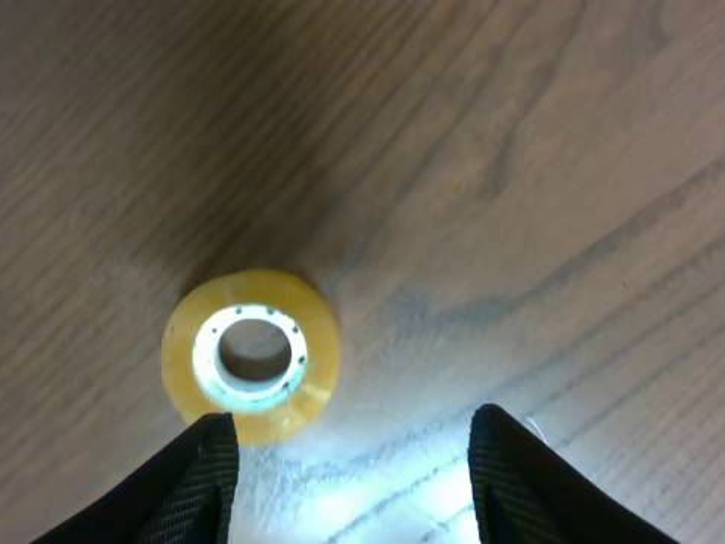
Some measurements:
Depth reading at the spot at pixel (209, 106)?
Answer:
16.2 centimeters
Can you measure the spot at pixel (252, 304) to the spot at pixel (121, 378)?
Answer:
5.8 centimeters
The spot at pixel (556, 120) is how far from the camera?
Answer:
16.8 centimeters
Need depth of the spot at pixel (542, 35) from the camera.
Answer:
16.6 centimeters
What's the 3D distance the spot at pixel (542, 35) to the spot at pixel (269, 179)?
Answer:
10.4 centimeters
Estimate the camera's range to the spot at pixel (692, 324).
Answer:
17.6 centimeters
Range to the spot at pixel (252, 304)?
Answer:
15.3 centimeters
